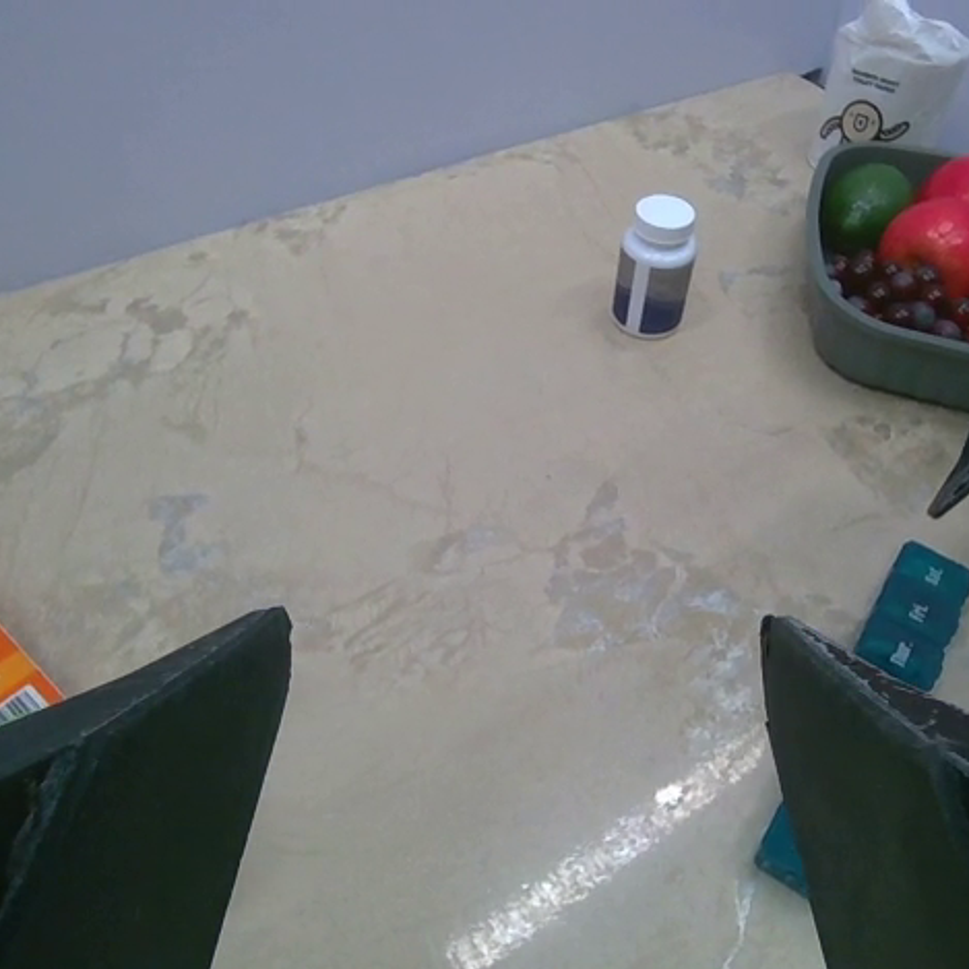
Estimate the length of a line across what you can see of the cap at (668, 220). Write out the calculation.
Actual span ≈ 3.9 cm
Edge pixels: (635, 220), (695, 220)
Span in the image = 695 - 635 = 60 px
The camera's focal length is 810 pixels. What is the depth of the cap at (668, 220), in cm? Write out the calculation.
Depth = focal length * actual span / span in the image = 810 * 3.9 / 60 = 52.6 cm
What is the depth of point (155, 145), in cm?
55.2
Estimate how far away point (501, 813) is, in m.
0.360
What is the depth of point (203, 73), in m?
0.540
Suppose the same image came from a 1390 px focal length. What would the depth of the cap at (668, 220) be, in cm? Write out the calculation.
Depth = focal length * actual span / span in the image = 1390 * 3.9 / 60 = 90.3 cm
